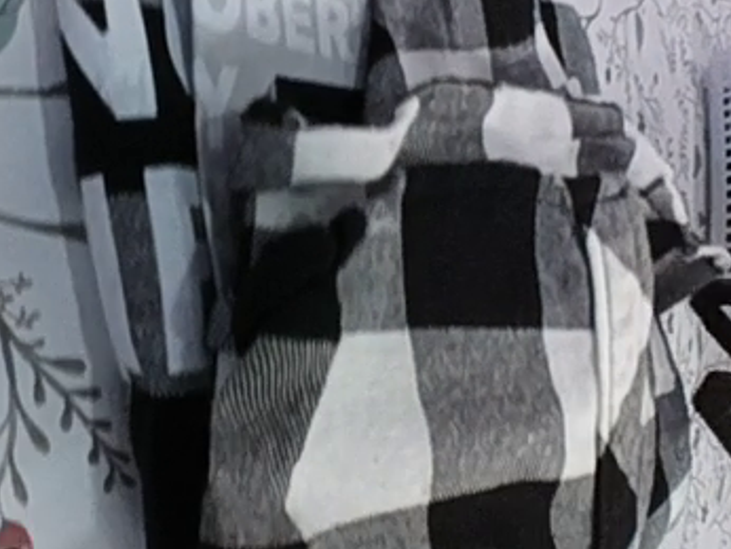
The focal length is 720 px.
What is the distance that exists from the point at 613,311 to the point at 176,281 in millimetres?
114

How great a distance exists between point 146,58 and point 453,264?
8.0 cm

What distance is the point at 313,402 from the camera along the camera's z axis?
12.3 centimetres

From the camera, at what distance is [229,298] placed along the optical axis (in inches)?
5.02

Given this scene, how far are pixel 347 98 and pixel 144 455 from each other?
0.095 m

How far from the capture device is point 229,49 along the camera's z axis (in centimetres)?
13.2

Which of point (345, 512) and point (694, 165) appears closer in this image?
point (345, 512)

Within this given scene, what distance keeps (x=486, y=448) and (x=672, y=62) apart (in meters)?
0.372

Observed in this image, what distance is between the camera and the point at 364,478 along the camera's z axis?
0.136m

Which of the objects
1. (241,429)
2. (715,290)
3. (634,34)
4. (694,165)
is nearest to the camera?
(241,429)

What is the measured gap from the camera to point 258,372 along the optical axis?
0.380 ft

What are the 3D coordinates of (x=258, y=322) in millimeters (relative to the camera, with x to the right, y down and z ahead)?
(-17, 8, 116)

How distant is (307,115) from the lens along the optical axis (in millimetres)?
156

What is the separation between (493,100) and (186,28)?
0.078 meters

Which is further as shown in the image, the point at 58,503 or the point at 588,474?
the point at 588,474

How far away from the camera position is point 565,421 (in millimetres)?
171

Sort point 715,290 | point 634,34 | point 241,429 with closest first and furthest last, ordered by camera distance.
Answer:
1. point 241,429
2. point 715,290
3. point 634,34

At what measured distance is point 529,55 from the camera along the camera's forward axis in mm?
215

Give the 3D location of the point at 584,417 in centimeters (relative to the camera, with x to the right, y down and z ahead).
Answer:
(5.6, 3.6, 17.5)

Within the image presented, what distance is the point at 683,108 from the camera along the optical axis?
1.454ft

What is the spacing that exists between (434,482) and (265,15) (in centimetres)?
10.5

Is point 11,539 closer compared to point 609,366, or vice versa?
point 11,539

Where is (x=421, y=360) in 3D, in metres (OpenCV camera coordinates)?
(0.012, 0.018, 0.152)
